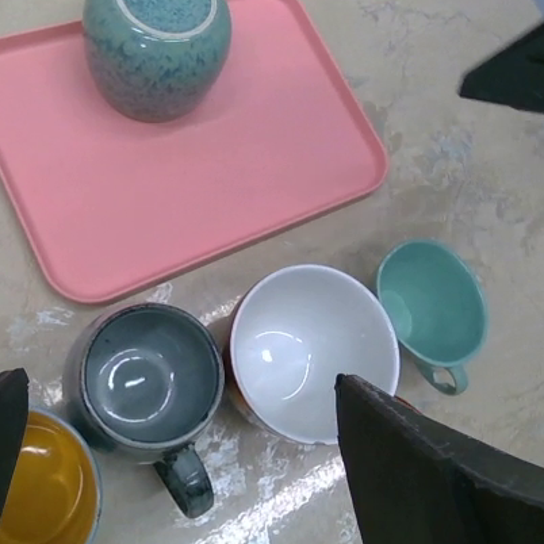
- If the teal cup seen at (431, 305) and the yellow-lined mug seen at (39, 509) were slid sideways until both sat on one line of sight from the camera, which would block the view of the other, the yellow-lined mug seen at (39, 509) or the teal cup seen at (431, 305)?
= the yellow-lined mug
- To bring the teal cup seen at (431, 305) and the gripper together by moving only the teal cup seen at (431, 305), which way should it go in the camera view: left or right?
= left
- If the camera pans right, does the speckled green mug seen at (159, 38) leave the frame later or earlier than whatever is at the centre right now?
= earlier
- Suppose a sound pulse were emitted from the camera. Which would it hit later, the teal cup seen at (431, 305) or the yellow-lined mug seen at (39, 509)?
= the teal cup
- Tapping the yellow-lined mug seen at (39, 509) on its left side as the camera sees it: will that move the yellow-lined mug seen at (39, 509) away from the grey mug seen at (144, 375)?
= no
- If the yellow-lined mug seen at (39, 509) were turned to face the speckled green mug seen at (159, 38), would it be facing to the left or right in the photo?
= right
